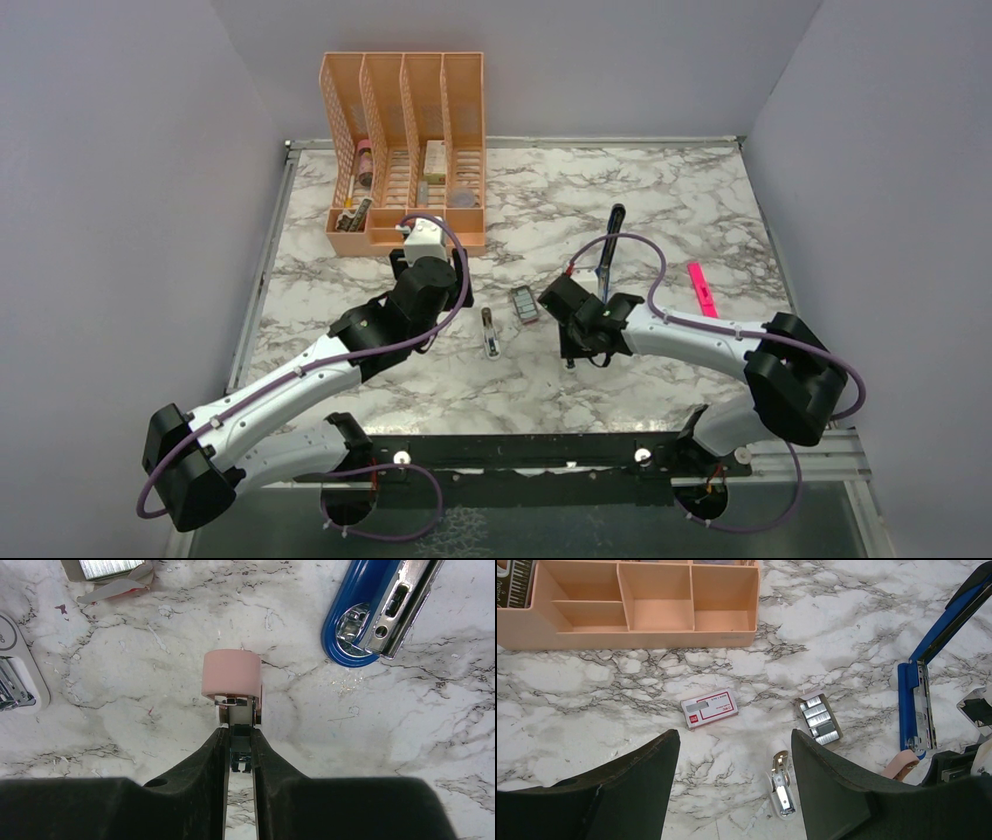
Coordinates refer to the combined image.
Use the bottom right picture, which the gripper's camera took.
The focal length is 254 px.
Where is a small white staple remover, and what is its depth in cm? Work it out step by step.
Position in the image: (781, 785)
Edges: (769, 781), (790, 779)
Size in the image = √((790 - 769)² + (781 - 779)²) = 21 px
Real size ≈ 2.7 cm
Depth = focal length × real size / size in the image = 254 × 2.7 / 21 = 32.7 cm
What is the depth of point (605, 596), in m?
0.328
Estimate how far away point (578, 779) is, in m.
0.078
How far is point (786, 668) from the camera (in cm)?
37.5
